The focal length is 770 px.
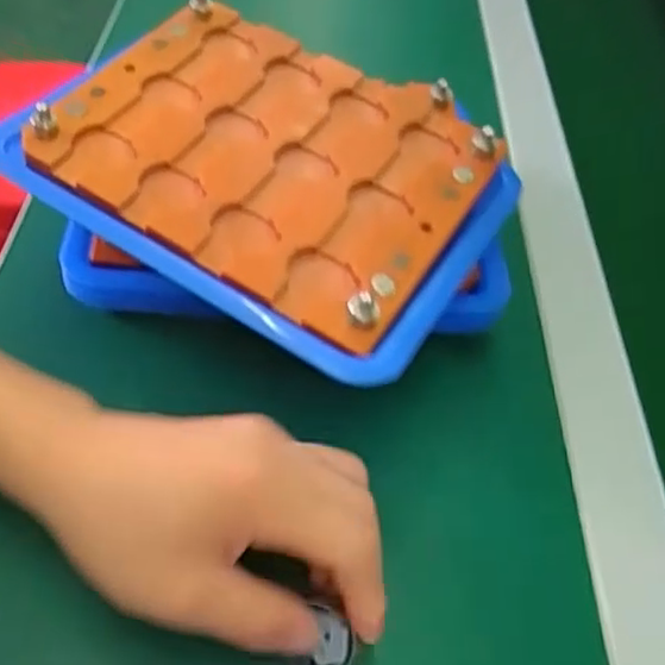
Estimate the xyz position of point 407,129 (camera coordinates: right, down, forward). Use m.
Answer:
(0.036, -0.102, 0.379)

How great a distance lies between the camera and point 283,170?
352 millimetres

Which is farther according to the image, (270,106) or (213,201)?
(270,106)

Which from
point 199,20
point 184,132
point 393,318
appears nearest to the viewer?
point 393,318

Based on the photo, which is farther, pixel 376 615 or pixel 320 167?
pixel 320 167

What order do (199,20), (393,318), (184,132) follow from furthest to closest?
(199,20), (184,132), (393,318)

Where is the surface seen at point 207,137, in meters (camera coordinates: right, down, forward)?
(-0.060, -0.094, 0.353)

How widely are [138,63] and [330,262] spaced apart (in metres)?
0.150

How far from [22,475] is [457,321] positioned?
8.06 inches

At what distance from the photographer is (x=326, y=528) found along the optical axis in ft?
0.879

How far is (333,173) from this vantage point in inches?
13.97

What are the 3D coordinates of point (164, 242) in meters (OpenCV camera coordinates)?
(-0.072, -0.039, 0.317)

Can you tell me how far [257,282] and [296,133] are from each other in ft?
0.297

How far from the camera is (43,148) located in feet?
1.095

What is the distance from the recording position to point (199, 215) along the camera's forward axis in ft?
1.075

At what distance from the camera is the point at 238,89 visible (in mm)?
375

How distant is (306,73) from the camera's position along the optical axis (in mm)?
391

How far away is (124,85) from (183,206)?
0.086m

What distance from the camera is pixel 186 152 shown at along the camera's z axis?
34.4cm

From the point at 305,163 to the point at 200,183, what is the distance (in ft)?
0.171

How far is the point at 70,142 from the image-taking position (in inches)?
13.21

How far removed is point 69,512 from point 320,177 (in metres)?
0.180
